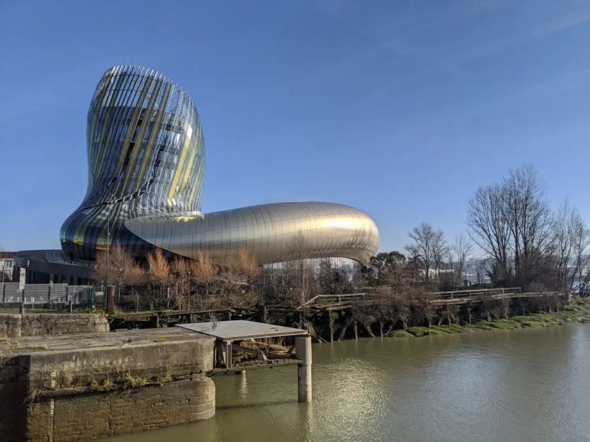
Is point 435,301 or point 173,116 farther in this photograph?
point 173,116

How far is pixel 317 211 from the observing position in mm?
44688

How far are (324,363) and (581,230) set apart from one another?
49.1 m

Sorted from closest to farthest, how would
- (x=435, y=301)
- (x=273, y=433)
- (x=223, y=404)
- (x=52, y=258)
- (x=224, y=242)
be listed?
1. (x=273, y=433)
2. (x=223, y=404)
3. (x=435, y=301)
4. (x=224, y=242)
5. (x=52, y=258)

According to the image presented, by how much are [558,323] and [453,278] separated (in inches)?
1027

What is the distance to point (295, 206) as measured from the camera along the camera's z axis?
4434 centimetres

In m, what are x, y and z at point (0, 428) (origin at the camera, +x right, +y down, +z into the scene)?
(-6.79, 4.80, 10.05)

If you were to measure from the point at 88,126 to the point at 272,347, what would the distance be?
48726 millimetres

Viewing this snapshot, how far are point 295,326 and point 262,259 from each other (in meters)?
15.3

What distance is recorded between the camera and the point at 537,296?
41.0m

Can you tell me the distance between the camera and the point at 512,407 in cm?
1370

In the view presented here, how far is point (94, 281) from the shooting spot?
128 feet

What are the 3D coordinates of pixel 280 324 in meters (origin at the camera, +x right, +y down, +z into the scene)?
(-0.88, 6.44, 27.09)

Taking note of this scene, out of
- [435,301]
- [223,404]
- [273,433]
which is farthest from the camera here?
[435,301]

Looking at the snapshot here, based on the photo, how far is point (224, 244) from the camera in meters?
39.8

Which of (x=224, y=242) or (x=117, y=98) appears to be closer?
(x=224, y=242)

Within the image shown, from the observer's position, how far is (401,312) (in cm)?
3019

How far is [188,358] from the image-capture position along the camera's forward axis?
38.9ft

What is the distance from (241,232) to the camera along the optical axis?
133ft

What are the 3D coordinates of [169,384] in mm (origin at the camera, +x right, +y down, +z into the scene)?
(-3300, 4282, 11406)

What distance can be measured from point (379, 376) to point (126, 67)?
53447 mm

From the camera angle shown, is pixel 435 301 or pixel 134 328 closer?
pixel 134 328

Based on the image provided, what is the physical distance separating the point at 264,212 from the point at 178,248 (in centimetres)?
885
